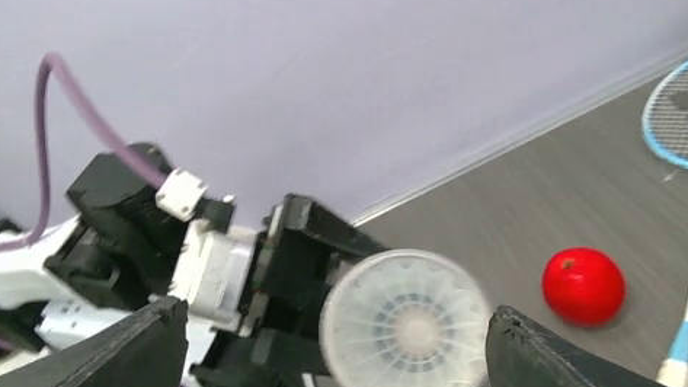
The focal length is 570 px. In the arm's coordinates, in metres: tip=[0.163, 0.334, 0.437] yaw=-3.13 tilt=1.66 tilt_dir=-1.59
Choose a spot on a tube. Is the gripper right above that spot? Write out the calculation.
Tube: pixel (339, 368)
Going straight down, the gripper lands: below the image
Offset right in the image ~ -0.027 m
Offset up in the image ~ 0.034 m
Image right, in the arm's axes = (cos(yaw), sin(yaw)) = (cos(-3.13), sin(-3.13)) = (-1.000, -0.012)
Image up, in the arm's axes = (-sin(yaw), cos(yaw)) = (0.012, -1.000)
Move = offset right * image right + offset up * image up = -0.027 * (-1.000, -0.012) + 0.034 * (0.012, -1.000) = (0.027, -0.034) m
Goal = tip + move = (0.163, 0.334) + (0.027, -0.034) = (0.190, 0.300) m
Length of the move = sqrt(0.027**2 + (-0.034)**2) = 0.043 m
Lined up (within 0.02 m)? 0.043 >= 0.02, so no
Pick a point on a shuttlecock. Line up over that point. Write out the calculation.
Shuttlecock: pixel (408, 330)
Going straight down, the gripper lands: below the image
Offset right in the image ~ 0.001 m
Offset up in the image ~ 0.052 m
Image right, in the arm's axes = (cos(yaw), sin(yaw)) = (cos(-3.13), sin(-3.13)) = (-1.000, -0.012)
Image up, in the arm's axes = (-sin(yaw), cos(yaw)) = (0.012, -1.000)
Move = offset right * image right + offset up * image up = 0.001 * (-1.000, -0.012) + 0.052 * (0.012, -1.000) = (0.000, -0.052) m
Goal = tip + move = (0.163, 0.334) + (0.000, -0.052) = (0.163, 0.282) m
Length of the move = sqrt(0.000**2 + (-0.052)**2) = 0.052 m
Lined up to begin with (within 0.02 m)? 0.052 >= 0.02, so no
